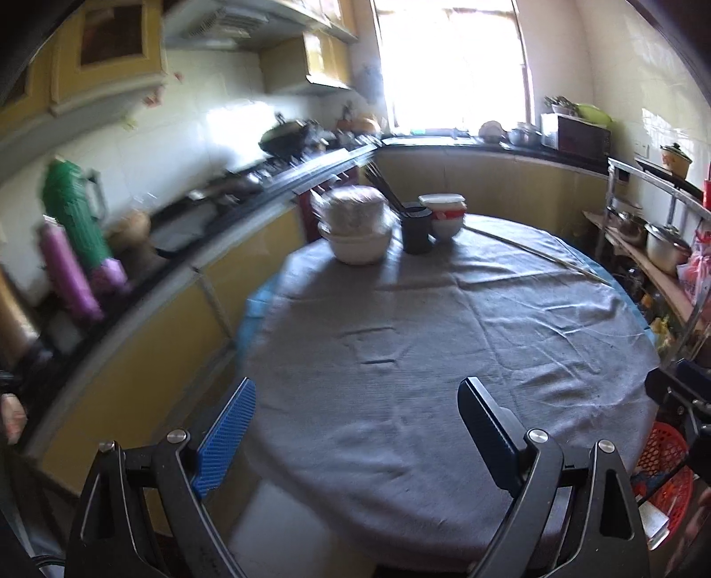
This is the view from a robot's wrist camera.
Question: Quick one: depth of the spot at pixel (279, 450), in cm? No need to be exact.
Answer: approx. 29 centimetres

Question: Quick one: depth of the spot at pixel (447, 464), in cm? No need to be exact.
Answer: approx. 25 centimetres

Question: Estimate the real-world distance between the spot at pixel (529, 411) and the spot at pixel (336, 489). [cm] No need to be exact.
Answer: approx. 26 centimetres

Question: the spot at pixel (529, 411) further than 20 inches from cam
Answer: nope

